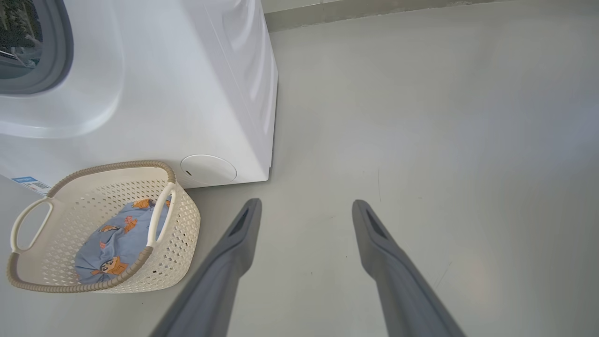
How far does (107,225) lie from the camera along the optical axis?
50.2cm

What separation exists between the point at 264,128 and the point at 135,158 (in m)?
0.256

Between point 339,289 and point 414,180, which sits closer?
point 339,289

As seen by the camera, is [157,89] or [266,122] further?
[266,122]

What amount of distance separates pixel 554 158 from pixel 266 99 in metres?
0.605

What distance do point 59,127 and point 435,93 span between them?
80.3 centimetres

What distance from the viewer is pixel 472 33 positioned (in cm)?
70.5

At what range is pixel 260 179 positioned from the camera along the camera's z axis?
50.1 centimetres

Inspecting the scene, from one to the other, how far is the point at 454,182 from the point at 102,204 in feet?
2.459

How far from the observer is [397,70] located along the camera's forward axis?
66.0 centimetres

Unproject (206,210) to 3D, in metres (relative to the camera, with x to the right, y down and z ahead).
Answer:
(-0.204, 0.096, 0.506)

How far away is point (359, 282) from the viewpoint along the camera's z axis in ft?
1.211

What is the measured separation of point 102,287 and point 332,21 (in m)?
1.001

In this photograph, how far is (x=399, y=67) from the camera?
0.668 metres

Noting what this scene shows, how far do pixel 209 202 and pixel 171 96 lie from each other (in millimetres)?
267

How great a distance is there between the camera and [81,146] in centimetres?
39.8

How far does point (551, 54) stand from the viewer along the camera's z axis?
597 millimetres

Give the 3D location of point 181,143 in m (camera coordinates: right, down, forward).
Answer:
(-0.203, -0.041, 0.398)

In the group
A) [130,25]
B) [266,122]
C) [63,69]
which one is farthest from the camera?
[266,122]

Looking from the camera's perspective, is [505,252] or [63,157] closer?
[505,252]

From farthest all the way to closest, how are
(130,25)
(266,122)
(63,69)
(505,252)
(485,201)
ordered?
1. (266,122)
2. (485,201)
3. (505,252)
4. (63,69)
5. (130,25)

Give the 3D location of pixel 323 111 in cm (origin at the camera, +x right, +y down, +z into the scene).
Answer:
(6.6, -14.9, 61.6)

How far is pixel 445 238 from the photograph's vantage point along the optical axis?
384mm
